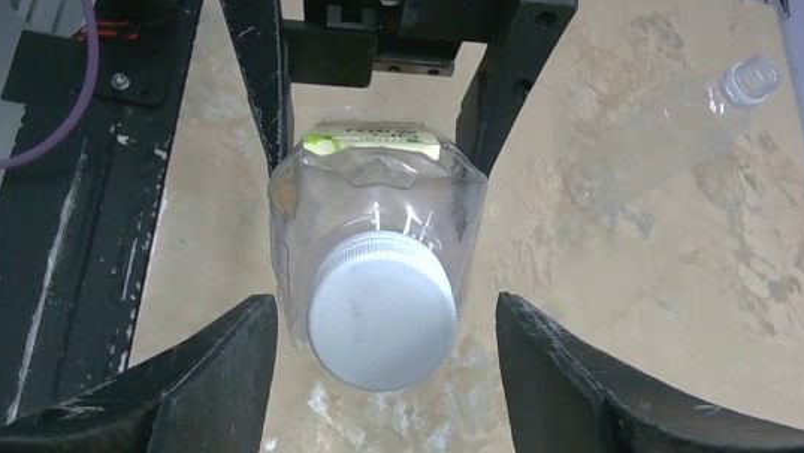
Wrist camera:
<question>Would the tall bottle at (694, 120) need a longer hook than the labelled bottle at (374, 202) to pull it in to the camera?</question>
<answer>yes</answer>
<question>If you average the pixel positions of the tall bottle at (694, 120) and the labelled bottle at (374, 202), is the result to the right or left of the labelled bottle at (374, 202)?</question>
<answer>right</answer>
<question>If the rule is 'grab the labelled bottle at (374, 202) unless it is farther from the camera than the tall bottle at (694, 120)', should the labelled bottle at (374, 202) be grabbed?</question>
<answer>yes</answer>
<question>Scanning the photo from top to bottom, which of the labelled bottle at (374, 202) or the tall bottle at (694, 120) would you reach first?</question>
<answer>the tall bottle</answer>
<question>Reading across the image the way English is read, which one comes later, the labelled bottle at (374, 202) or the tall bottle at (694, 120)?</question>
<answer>the tall bottle</answer>
